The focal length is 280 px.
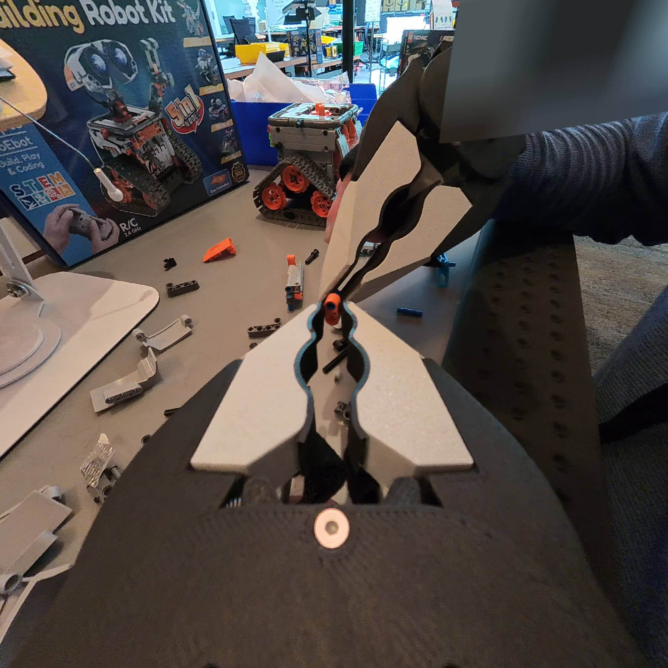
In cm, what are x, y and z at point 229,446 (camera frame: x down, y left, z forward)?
(2.7, 2.5, 6.7)

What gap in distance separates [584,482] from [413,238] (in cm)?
16.3

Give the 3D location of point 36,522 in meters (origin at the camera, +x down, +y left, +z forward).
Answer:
(0.106, 0.167, 0.157)

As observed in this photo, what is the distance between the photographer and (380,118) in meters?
0.145

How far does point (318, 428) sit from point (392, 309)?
14.0 centimetres

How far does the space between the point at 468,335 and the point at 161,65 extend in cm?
47.4

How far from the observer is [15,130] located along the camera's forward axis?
0.267 m

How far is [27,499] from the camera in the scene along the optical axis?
15.9 centimetres

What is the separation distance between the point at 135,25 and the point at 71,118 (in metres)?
0.130

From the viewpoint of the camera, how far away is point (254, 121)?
1.658 feet

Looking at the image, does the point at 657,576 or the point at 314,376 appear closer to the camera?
the point at 657,576

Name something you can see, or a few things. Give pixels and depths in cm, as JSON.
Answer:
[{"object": "orange wedge", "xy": [219, 249], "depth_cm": 34.1}, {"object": "kit box", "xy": [108, 119], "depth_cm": 32.0}, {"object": "small orange connector", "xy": [332, 308], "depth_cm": 14.6}, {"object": "grey tabletop", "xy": [231, 289], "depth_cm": 30.7}]

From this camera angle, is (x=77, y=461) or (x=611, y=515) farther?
(x=77, y=461)

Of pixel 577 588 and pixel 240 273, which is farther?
pixel 240 273

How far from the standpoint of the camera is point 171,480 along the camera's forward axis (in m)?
0.060

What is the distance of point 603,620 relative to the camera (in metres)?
0.042

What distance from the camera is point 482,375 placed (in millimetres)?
200

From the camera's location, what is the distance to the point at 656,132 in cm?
24.2
